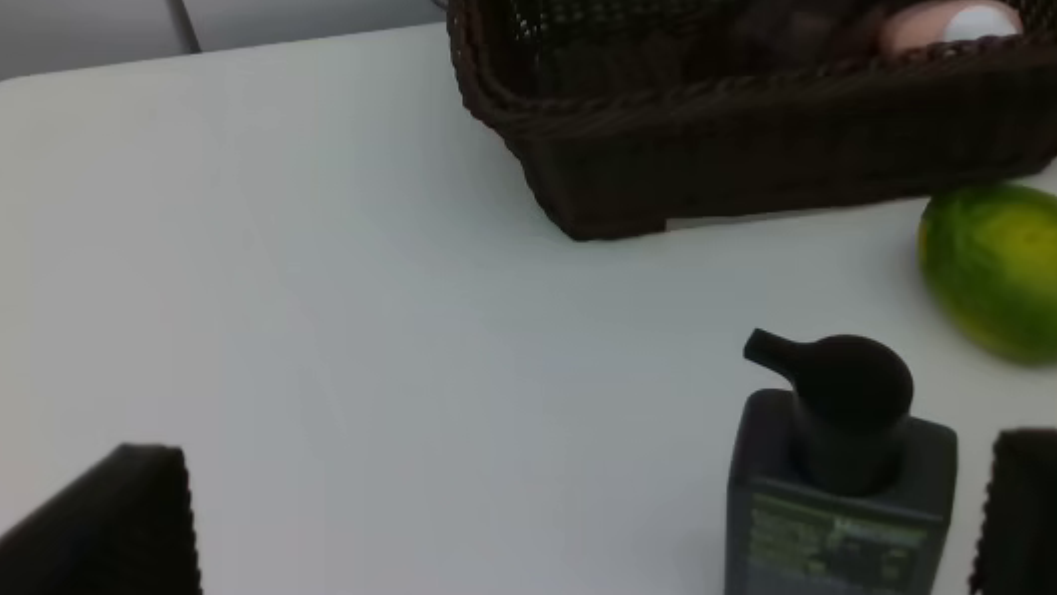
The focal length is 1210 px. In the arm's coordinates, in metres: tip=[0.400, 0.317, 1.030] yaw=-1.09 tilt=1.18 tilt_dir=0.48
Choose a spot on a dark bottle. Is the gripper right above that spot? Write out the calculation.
Dark bottle: at (843, 483)
Spot straight below the gripper: below the picture
Error right in the picture ≈ 0.079 m
Error up in the picture ≈ 0.113 m
Picture right, in the arm's axes = (cos(yaw), sin(yaw)) = (cos(-1.09), sin(-1.09)) = (0.462, -0.887)
Picture up, in the arm's axes = (-sin(yaw), cos(yaw)) = (0.887, 0.462)
Move = error right × picture right + error up × picture up = 0.079 × (0.462, -0.887) + 0.113 × (0.887, 0.462) = (0.137, -0.018) m
Target = tip + move = (0.400, 0.317) + (0.137, -0.018) = (0.537, 0.299) m
Length of the move = √(0.137² + (-0.018)²) = 0.138 m
Lined up (within 0.02 m)? 0.138 ≥ 0.02, so no
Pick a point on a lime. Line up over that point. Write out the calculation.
Lime: at (1025, 273)
Spot straight below the gripper: below the picture
Error right in the picture ≈ 0.177 m
Error up in the picture ≈ 0.230 m
Picture right, in the arm's axes = (cos(yaw), sin(yaw)) = (cos(-1.09), sin(-1.09)) = (0.462, -0.887)
Picture up, in the arm's axes = (-sin(yaw), cos(yaw)) = (0.887, 0.462)
Move = error right × picture right + error up × picture up = 0.177 × (0.462, -0.887) + 0.230 × (0.887, 0.462) = (0.286, -0.051) m
Target = tip + move = (0.400, 0.317) + (0.286, -0.051) = (0.686, 0.266) m
Length of the move = √(0.286² + (-0.051)²) = 0.291 m
Already lined up (within 0.02 m)? 0.291 ≥ 0.02, so no
